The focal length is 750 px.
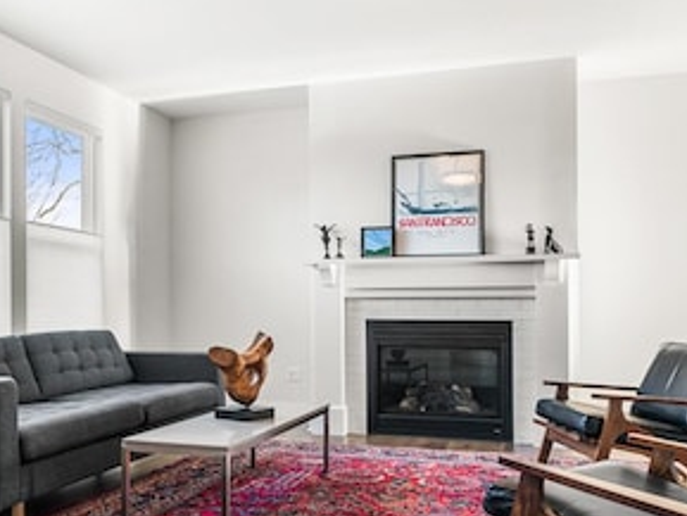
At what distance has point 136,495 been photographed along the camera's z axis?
3508 mm

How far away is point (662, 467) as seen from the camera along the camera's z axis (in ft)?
7.88

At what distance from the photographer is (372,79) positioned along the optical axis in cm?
579

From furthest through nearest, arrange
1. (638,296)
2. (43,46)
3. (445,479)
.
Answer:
1. (638,296)
2. (43,46)
3. (445,479)

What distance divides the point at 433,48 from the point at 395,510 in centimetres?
316

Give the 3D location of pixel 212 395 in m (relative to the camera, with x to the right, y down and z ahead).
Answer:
(-0.82, 0.87, 4.55)

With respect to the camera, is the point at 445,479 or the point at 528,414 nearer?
the point at 445,479

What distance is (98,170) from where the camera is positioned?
5.70 meters

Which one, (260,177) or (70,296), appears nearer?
(70,296)

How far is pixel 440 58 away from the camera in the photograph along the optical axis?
17.7 feet

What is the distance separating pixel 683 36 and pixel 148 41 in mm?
3420

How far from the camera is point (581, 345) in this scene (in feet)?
19.1

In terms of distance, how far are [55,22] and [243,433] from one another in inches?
115

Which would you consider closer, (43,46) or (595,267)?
(43,46)

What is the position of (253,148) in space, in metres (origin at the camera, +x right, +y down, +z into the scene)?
(-0.80, -0.93, 6.48)

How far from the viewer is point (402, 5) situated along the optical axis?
4467mm

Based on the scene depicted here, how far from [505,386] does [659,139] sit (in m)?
2.20

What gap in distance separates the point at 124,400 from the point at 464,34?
122 inches

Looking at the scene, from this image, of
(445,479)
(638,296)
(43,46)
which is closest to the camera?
(445,479)

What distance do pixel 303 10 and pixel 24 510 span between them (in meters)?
3.11

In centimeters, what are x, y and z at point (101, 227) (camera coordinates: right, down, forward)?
(-188, -23, 565)

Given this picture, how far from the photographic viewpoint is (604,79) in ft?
19.4

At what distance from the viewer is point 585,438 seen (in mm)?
3768
